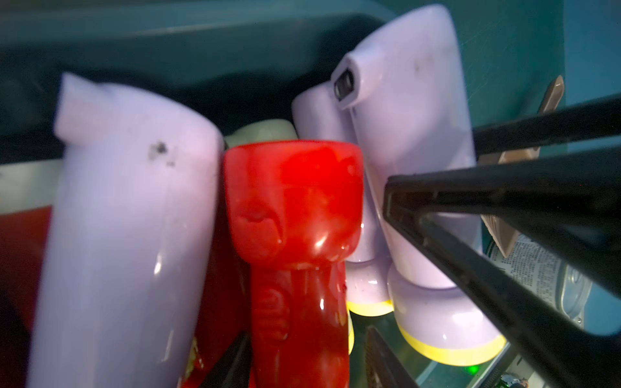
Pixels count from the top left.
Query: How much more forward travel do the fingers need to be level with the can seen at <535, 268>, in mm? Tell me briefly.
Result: 101 millimetres along the approach axis.
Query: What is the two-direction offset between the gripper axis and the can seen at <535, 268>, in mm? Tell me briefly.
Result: Move the gripper 226 millimetres right and 64 millimetres down.
